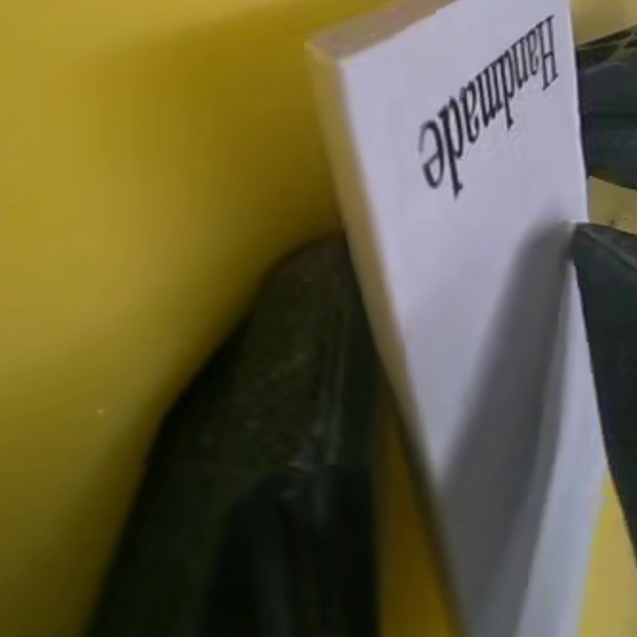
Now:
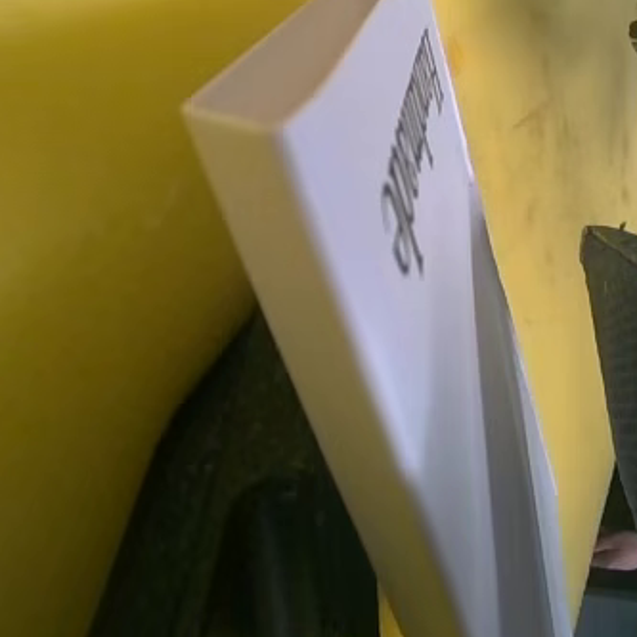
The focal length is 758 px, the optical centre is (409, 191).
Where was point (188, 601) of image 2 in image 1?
on the gripper
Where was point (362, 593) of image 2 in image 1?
on the gripper
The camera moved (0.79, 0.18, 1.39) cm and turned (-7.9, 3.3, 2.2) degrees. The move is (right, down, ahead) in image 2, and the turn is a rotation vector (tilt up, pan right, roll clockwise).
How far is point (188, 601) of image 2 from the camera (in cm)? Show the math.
In image 1: it moves with the camera, so can't triangulate
Depth by eye: about 5.3 cm
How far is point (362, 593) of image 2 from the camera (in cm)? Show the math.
In image 1: it moves with the camera, so can't triangulate
Depth by eye: about 6.4 cm
